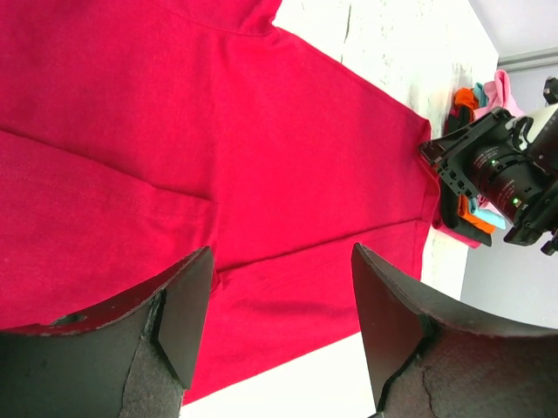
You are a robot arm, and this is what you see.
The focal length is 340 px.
<question>depth of point (196,23)</question>
<answer>About 25 cm.</answer>
<question>What's the camera depth reading for point (223,17)?</question>
<answer>About 27 cm from the camera.</answer>
<question>Say which is more distant from the camera: point (482,280) or point (173,285).</question>
<answer>The more distant is point (482,280).</answer>
<question>Could you check which is nearer to the camera, point (336,315) or point (106,375)?</question>
<answer>Pretty sure it's point (106,375).</answer>
